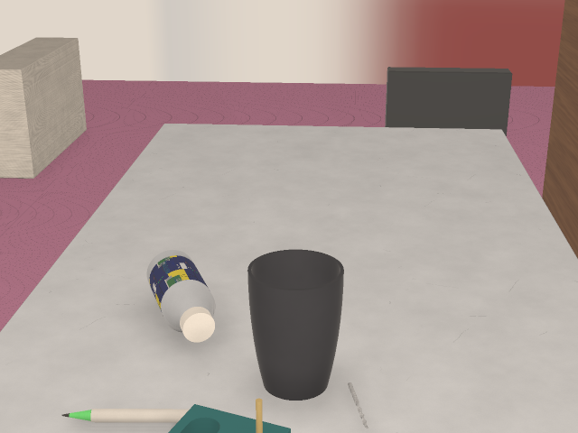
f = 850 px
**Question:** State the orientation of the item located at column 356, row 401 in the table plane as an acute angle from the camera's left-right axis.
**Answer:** 81 deg

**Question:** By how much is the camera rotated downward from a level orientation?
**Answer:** 22 deg

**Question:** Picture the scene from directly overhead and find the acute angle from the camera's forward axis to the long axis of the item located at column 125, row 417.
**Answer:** 89 deg

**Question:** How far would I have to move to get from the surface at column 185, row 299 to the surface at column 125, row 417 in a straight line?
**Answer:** 14 centimeters

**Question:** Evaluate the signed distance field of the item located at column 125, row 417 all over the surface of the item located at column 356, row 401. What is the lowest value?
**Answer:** 12 centimeters

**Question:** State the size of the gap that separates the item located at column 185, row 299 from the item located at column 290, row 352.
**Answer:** 6 centimeters

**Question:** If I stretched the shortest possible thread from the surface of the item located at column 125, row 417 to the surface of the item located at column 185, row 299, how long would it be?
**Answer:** 10 centimeters

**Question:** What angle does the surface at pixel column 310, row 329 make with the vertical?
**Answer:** 4 deg

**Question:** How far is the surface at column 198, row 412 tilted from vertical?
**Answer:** 90 deg

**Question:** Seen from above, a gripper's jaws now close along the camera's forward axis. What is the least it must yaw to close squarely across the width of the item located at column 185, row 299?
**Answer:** 71 deg

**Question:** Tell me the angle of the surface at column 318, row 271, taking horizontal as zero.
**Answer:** 88 deg

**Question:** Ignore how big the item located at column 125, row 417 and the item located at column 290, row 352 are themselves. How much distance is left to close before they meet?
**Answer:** 5 centimeters

